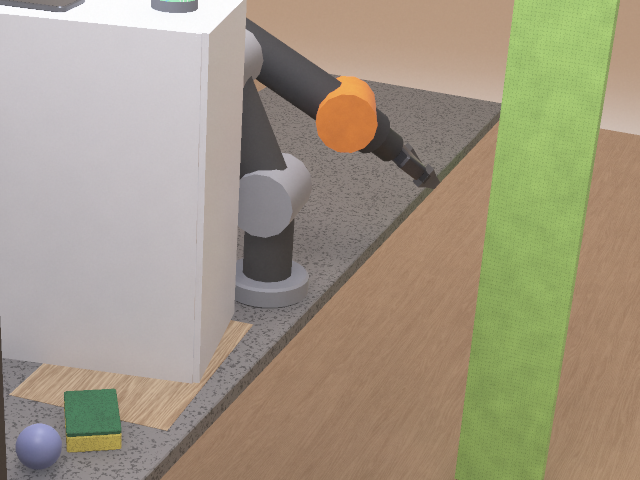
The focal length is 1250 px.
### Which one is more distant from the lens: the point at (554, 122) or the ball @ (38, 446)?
the point at (554, 122)

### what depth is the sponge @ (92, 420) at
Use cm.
162 cm

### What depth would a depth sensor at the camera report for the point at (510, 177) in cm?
286 cm

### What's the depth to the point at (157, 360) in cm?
177 cm

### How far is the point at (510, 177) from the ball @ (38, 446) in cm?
159 cm

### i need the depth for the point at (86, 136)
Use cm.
166 cm

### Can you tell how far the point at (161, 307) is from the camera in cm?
174 cm

